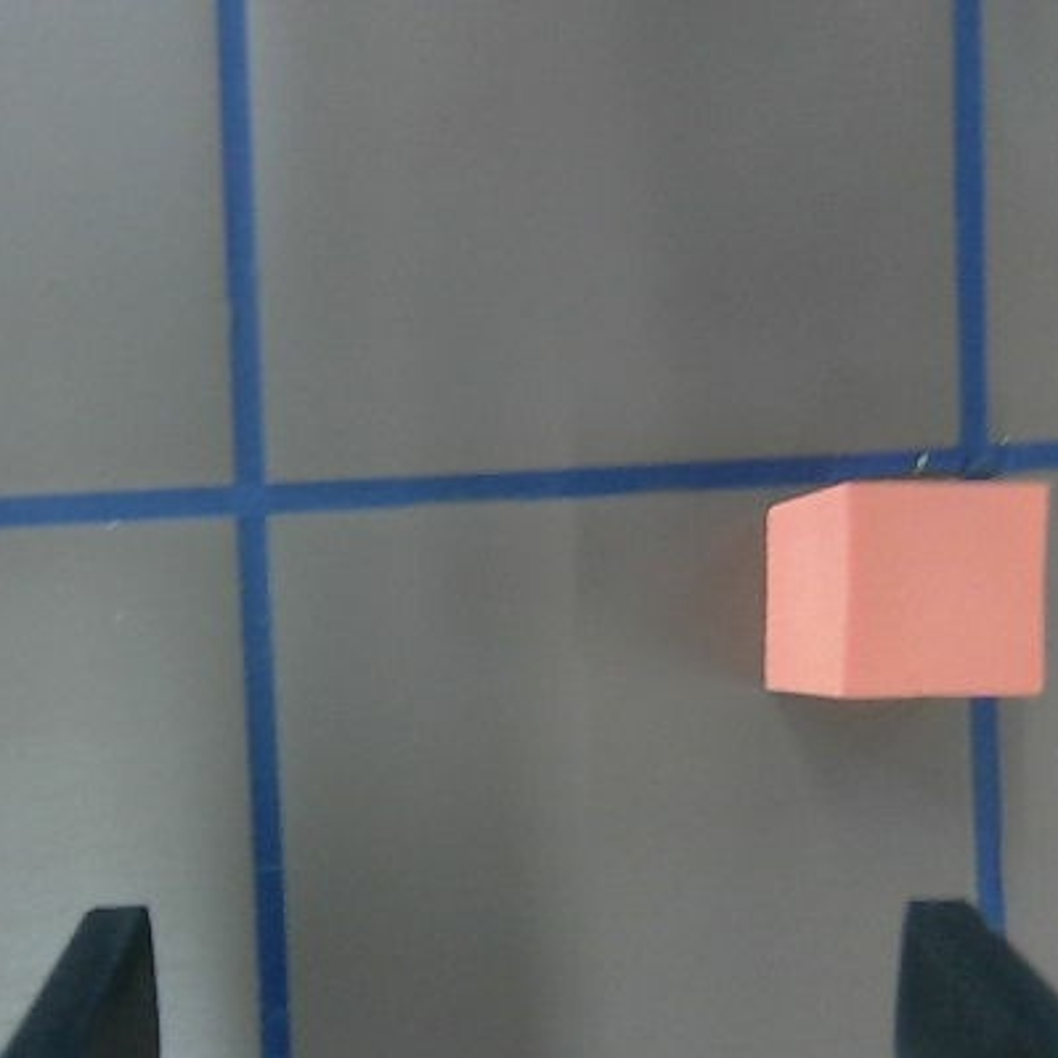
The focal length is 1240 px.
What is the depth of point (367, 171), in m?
0.40
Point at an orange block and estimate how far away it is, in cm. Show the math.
Pixel: (905, 584)
Opposite edges: (767, 588), (1043, 588)
Size in the image = 1043 - 767 = 276 px
Actual size ≈ 8.2 cm
Depth = focal length · actual size / size in the image = 1240 · 8.2 / 276 = 36.8 cm
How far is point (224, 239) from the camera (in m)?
0.40
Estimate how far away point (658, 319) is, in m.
0.41
